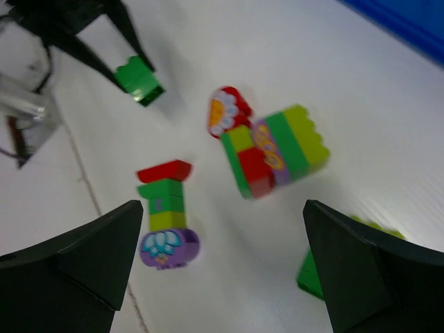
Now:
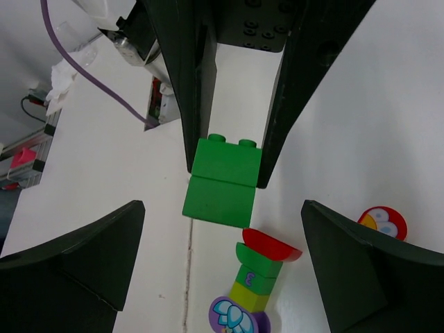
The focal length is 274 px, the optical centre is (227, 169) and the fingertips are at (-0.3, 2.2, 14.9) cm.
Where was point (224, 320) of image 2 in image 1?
[154, 250]
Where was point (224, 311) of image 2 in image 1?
[151, 244]
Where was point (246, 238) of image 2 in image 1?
[142, 177]
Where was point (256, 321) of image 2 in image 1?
[179, 231]
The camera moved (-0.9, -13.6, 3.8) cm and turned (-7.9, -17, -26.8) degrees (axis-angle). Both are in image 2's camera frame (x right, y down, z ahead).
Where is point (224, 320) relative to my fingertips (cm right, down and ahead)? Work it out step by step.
In image 1: (154, 250)
Lens distortion: small
Corrected for the turn = (154, 250) rotated by (7.9, 17, 26.8) degrees = (217, 188)
Shift in y = 188 - 320 = -132 px
Pixels from centre = 188 - 169 = 19 px
Depth = (focal length * move down - pixels from centre * move ahead) / shift = (274 * (-13.6) - 19 * 3.8) / (-132) = (-3726.4 - 72.2) / (-132) = -3798.6 / (-132) = 28.8 cm
Right of the camera = (x - centre x) * depth / focal length = (224 - 227) * 28.8 / 274 = -0.3 cm
Down from the camera = (y - centre y) * depth / focal length = (320 - 169) * 28.8 / 274 = 15.9 cm
From the fingertips = (right, down, depth) - fingertips = (-0.3, 15.9, 28.8) - (-0.3, 2.2, 14.9) = (0.0, 13.7, 13.9) cm
Between the fingers? no
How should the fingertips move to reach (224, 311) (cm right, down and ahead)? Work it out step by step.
In image 1: (151, 244)
Lens distortion: small
Corrected for the turn = (151, 244) rotated by (7.9, 17, 26.8) degrees = (217, 182)
Shift in y = 182 - 311 = -129 px
Pixels from centre = 182 - 169 = 13 px
Depth = (focal length * move down - pixels from centre * move ahead) / shift = (274 * (-13.6) - 13 * 3.8) / (-129) = (-3726.4 - 49.4) / (-129) = -3775.8 / (-129) = 29.3 cm
Right of the camera = (x - centre x) * depth / focal length = (224 - 227) * 29.3 / 274 = -0.3 cm
Down from the camera = (y - centre y) * depth / focal length = (311 - 169) * 29.3 / 274 = 15.2 cm
From the fingertips = (right, down, depth) - fingertips = (-0.3, 15.2, 29.3) - (-0.3, 2.2, 14.9) = (0.0, 13.0, 14.4) cm
Between the fingers? no
